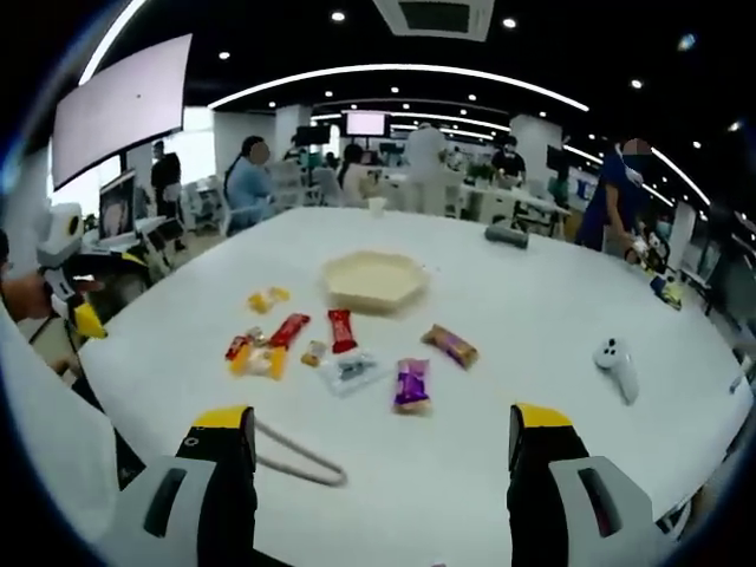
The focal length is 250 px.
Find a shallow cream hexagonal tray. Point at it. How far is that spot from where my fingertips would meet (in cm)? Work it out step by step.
Where the fingertips would meet: pixel (403, 394), depth ≈ 12.8 cm
Shallow cream hexagonal tray: pixel (366, 280), depth ≈ 51.8 cm
Forward = object depth - fingertip depth = 51.8 - 12.8 = 39.0 cm
Right of the fingertips ≈ -4.5 cm
Down from the fingertips ≈ -8.1 cm
Distance = sqrt(forward^2 + right^2 + down^2) = sqrt(39.0^2 + (-4.5)^2 + (-8.1)^2) = 40.1 cm
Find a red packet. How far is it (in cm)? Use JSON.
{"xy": [345, 341], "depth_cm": 34.7}
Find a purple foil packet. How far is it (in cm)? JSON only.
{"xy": [410, 398], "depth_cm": 26.3}
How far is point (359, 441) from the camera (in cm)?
22.8
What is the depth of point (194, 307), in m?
0.407
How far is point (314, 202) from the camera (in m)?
2.483
